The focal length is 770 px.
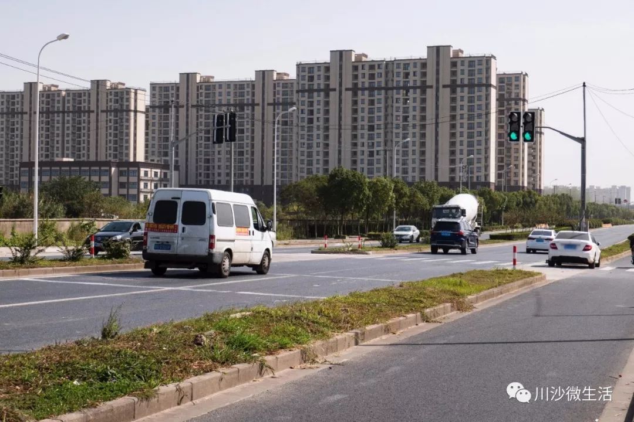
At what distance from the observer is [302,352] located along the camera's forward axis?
28.1 ft

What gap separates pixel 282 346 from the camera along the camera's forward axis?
28.4ft

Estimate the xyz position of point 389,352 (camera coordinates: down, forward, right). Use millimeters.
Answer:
(1734, 9469, 887)

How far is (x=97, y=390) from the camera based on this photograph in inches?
238

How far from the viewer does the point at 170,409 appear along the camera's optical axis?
630 cm

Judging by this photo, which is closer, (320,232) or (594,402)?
(594,402)

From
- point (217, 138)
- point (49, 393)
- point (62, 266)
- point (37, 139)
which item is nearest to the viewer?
point (49, 393)

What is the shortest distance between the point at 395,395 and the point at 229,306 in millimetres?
7098

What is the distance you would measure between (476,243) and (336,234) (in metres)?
27.3

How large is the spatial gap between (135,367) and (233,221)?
14.4 meters

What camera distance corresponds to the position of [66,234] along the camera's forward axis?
40.1 m

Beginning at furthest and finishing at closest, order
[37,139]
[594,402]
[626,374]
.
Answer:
1. [37,139]
2. [626,374]
3. [594,402]

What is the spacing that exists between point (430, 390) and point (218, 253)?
13445mm

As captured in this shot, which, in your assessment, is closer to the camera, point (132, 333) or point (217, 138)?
point (132, 333)

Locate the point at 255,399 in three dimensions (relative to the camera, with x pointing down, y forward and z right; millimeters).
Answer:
(1660, 6809, -545)

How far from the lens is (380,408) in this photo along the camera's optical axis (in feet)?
21.5

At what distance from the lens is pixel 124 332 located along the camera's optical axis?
929cm

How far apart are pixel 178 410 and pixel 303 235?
62456 mm

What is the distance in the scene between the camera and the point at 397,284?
18703mm

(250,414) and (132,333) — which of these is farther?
(132,333)

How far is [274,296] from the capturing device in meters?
15.9

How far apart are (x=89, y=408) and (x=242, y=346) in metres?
2.75

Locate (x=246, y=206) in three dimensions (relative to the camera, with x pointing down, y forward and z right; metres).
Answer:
(-0.13, 22.12, -2.02)
